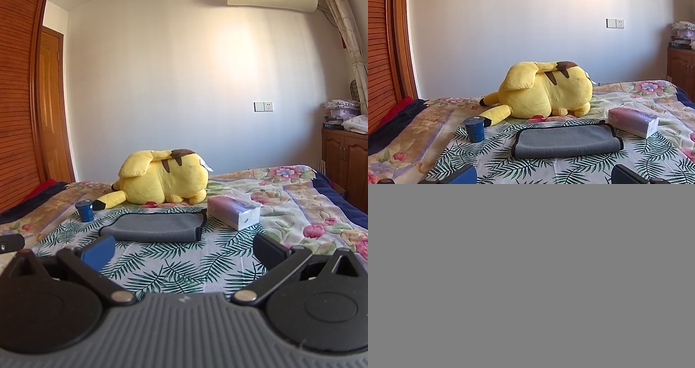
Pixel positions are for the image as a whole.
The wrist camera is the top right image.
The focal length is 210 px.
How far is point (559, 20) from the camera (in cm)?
161.8
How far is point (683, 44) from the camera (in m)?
1.478
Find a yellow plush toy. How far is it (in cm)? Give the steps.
Pixel: (543, 96)
Endpoints: (534, 61), (539, 117)
Size in pixels = √((539 - 534)² + (117 - 61)²) = 56 px
Physical size ≈ 21.7 cm
Depth = focal length × physical size / size in pixels = 210 × 21.7 / 56 = 81.4 cm
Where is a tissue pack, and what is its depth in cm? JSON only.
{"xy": [633, 121], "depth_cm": 59.0}
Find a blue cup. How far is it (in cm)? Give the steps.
Pixel: (474, 130)
Endpoints: (473, 116), (474, 143)
Size in pixels = √((474 - 473)² + (143 - 116)²) = 27 px
Physical size ≈ 7.9 cm
Depth = focal length × physical size / size in pixels = 210 × 7.9 / 27 = 61.4 cm
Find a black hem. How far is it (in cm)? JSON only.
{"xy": [514, 147], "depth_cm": 52.4}
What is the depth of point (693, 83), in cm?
140.7
